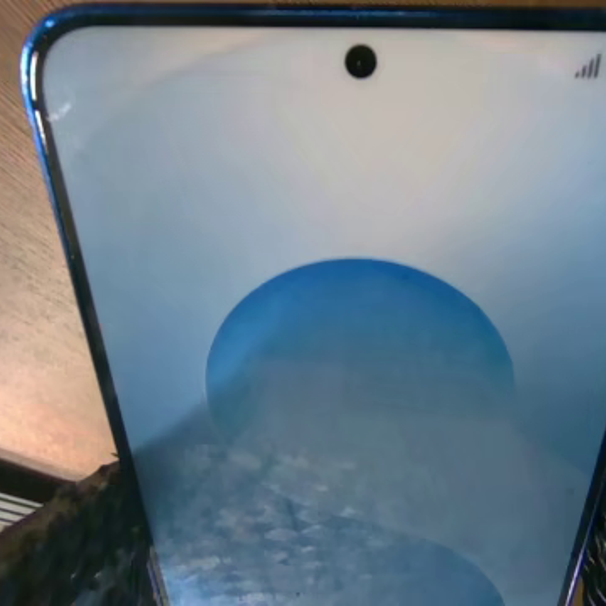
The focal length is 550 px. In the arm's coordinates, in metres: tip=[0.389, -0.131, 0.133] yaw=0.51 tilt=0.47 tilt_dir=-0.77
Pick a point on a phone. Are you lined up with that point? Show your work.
Phone: pixel (369, 187)
Where the gripper would land: (367, 497)
Offset right in the image ≈ 0.002 m
Offset up in the image ≈ 0.051 m
Image right, in the arm's axes = (cos(yaw), sin(yaw)) = (cos(0.51), sin(0.51)) = (0.873, 0.488)
Image up, in the arm's axes = (-sin(yaw), cos(yaw)) = (-0.488, 0.873)
Move = offset right × image right + offset up × image up = 0.002 × (0.873, 0.488) + 0.051 × (-0.488, 0.873) = (-0.023, 0.045) m
Goal = tip + move = (0.389, -0.131) + (-0.023, 0.045) = (0.366, -0.086) m
Length of the move = √((-0.023)² + 0.045²) = 0.051 m
Lined up (within 0.02 m)? 0.051 ≥ 0.02, so no
